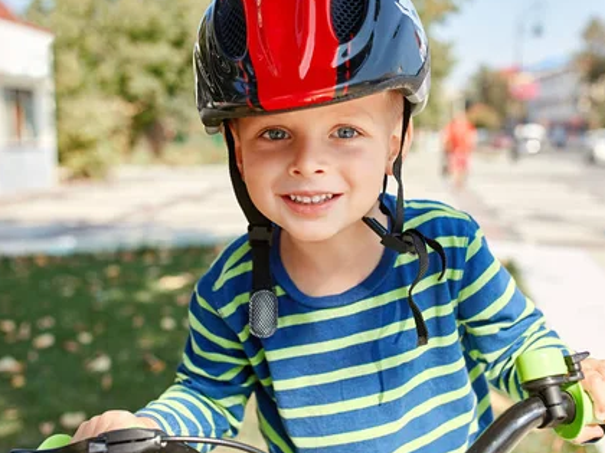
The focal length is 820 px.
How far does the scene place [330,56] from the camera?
149 centimetres

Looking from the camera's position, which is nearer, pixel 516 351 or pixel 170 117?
pixel 516 351

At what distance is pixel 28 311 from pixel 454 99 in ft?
147

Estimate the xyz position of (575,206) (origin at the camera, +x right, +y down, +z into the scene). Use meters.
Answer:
(5.56, -0.41, 16.51)

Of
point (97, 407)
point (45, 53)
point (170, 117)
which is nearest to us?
point (97, 407)

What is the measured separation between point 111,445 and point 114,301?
6.24m

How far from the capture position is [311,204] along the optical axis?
1592 millimetres

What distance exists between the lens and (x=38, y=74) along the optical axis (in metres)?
21.8

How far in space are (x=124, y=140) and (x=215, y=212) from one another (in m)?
15.9

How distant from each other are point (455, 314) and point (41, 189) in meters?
21.0

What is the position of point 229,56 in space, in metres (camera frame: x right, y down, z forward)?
(-0.14, -0.33, 1.58)

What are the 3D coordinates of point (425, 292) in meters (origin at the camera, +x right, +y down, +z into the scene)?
(0.26, 0.14, 1.73)

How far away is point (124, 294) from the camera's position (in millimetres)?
7688

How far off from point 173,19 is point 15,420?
28.6 meters

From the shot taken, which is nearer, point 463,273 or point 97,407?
point 463,273

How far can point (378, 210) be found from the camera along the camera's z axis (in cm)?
193

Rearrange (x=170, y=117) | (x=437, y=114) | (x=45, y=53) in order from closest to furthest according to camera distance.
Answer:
(x=45, y=53) < (x=170, y=117) < (x=437, y=114)

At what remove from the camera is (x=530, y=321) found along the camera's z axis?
172 centimetres

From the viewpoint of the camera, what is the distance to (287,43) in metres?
1.50

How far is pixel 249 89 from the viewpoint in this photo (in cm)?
153

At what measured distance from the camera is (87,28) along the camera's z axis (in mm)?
31828

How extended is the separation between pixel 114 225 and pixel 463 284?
12.4 metres

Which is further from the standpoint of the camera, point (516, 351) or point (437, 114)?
point (437, 114)
